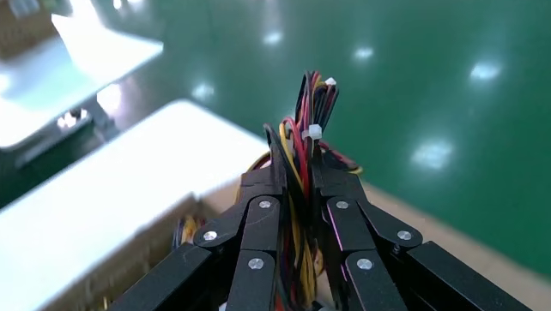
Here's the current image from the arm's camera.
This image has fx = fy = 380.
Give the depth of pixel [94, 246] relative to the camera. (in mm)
680 mm

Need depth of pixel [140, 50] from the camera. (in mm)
1339 mm

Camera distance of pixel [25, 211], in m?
0.785 m

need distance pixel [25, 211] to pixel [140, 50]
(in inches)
29.4 in

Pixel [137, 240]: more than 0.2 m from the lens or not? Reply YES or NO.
YES

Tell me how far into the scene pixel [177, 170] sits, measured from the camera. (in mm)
804 mm

